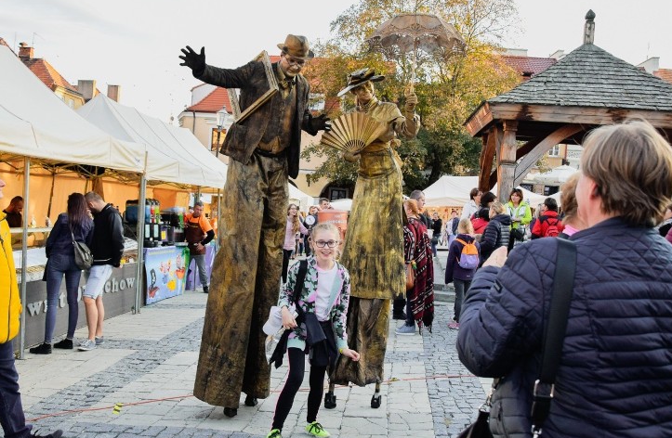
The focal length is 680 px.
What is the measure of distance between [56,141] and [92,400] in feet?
9.87

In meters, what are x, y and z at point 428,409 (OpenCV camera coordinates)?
(0.70, 1.45, 5.18)

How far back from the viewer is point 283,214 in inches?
194

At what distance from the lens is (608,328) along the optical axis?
65.8 inches

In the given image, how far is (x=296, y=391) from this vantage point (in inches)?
163

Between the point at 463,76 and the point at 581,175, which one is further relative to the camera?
the point at 463,76

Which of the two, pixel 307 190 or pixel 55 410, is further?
pixel 307 190

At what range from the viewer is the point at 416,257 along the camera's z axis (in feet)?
28.1

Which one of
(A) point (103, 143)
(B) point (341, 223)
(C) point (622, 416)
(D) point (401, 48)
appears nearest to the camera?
(C) point (622, 416)

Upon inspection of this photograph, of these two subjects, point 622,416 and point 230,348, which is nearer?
point 622,416

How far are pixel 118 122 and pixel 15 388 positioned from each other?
9152 mm

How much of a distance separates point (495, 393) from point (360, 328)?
131 inches

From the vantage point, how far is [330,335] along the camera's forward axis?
4.34 metres

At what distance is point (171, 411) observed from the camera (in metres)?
4.92

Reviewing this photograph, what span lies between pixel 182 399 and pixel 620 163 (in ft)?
14.0

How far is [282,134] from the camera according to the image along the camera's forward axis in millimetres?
4876

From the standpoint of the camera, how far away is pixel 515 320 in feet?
5.73

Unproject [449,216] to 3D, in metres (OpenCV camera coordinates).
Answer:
(5.06, -0.11, 30.33)

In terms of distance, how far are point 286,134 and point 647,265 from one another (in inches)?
136

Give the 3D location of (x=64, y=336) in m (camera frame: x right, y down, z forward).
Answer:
(-3.21, 1.39, 7.96)

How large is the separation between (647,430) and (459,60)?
103ft

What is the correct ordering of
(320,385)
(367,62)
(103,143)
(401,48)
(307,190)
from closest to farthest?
(320,385), (103,143), (401,48), (367,62), (307,190)

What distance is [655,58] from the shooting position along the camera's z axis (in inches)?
1958
